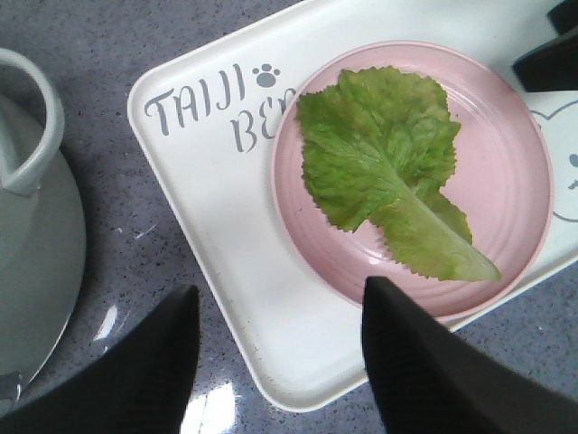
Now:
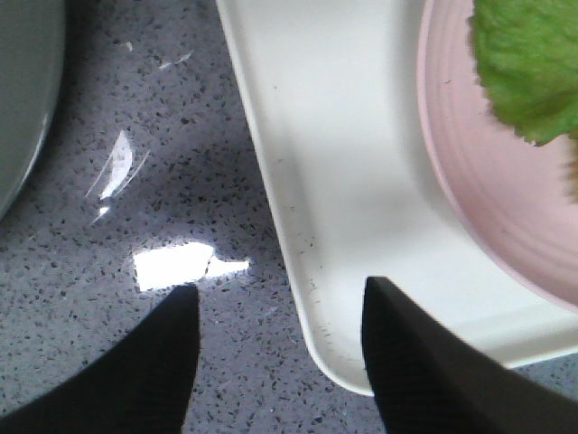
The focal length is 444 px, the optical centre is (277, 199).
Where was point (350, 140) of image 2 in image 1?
[257, 253]
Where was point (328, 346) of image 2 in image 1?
[273, 387]
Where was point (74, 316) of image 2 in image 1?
hidden
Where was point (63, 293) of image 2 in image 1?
hidden
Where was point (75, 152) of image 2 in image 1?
[92, 300]
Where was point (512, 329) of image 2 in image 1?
hidden
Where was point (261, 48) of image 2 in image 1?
[195, 214]
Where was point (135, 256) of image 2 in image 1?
hidden
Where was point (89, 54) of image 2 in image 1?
[95, 240]
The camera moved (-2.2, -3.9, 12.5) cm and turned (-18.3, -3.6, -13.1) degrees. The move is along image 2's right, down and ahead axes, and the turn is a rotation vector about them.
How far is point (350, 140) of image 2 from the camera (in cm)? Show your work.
Match in image 1: (257, 253)
Lens distortion: small
Corrected for the turn = (257, 253) rotated by (18.3, 3.6, 13.1) degrees = (289, 108)
Disparity in x = 289 - 350 = -61 px
Pixels from centre = 289 - 277 = 12 px
Depth = (focal length · move right - pixels from centre · move ahead) / disparity = (444 · (-2.2) - 12 · 12.5) / (-61) = (-976.8 - 150) / (-61) = -1126.8 / (-61) = 18.5 cm
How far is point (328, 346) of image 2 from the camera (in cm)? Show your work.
Match in image 1: (273, 387)
Lens distortion: small
Corrected for the turn = (273, 387) rotated by (18.3, 3.6, 13.1) degrees = (276, 234)
Disparity in y = 234 - 346 = -112 px
Pixels from centre = 234 - 199 = 35 px
Depth = (focal length · move down - pixels from centre · move ahead) / disparity = (444 · (-3.9) - 35 · 12.5) / (-112) = (-1731.6 - 437.5) / (-112) = -2169.1 / (-112) = 19.4 cm
